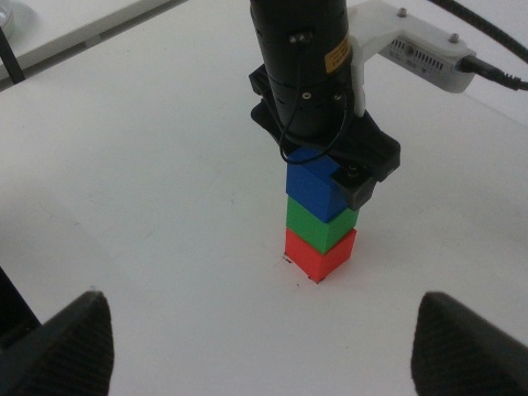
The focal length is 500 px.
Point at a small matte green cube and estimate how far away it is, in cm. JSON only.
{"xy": [318, 232], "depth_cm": 45.4}
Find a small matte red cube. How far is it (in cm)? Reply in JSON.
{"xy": [318, 264], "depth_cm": 49.0}
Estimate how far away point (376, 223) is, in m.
0.560
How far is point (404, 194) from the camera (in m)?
0.585
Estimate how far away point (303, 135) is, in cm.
35.8
